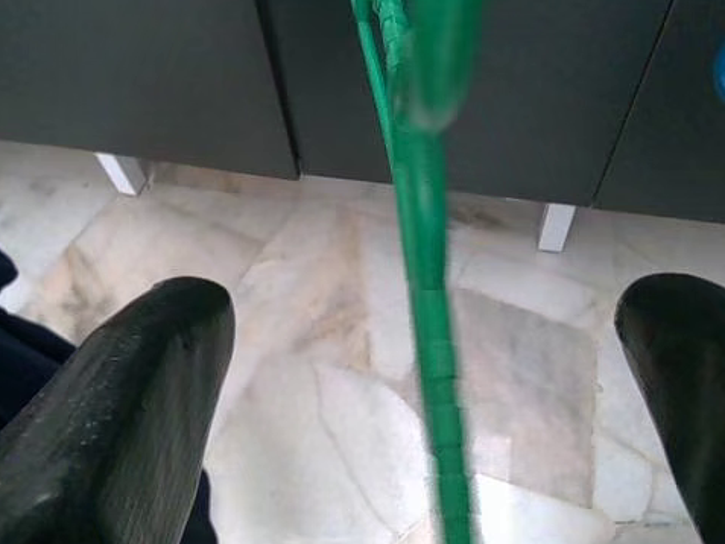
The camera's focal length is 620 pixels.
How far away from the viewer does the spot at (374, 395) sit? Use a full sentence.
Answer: From the viewpoint of this photo, the spot at (374, 395) is 0.857 m away.
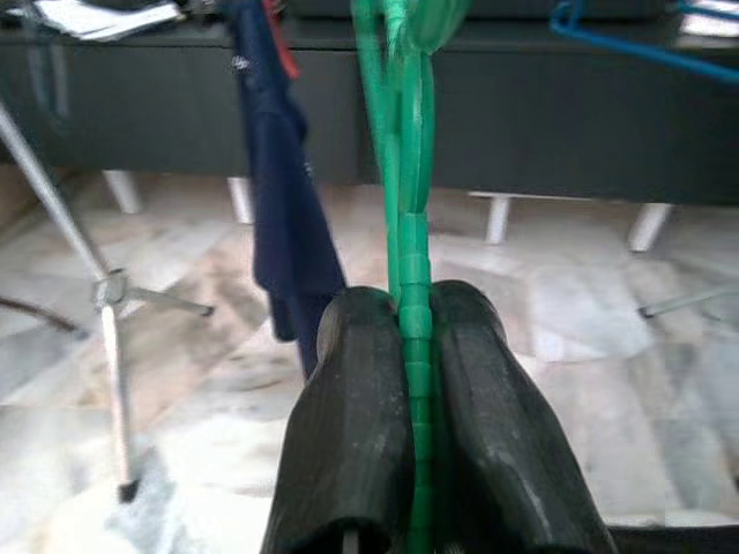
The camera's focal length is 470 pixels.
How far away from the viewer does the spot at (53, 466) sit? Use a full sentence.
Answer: From the viewpoint of this photo, the spot at (53, 466) is 0.881 m away.
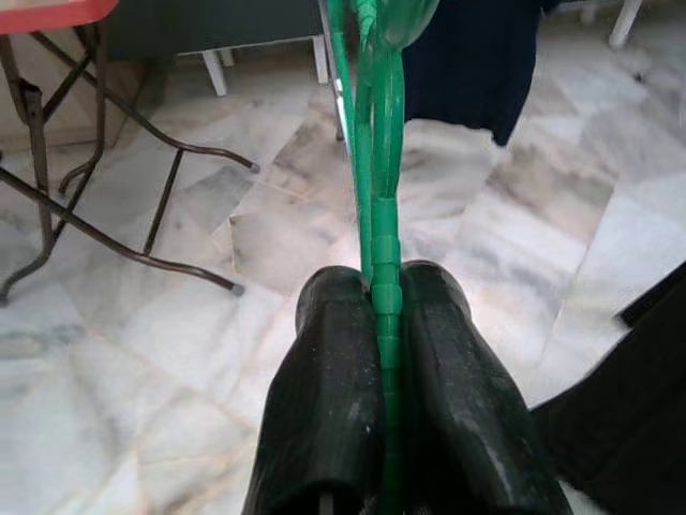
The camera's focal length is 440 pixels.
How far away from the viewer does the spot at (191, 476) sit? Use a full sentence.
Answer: From the viewpoint of this photo, the spot at (191, 476) is 0.772 m away.
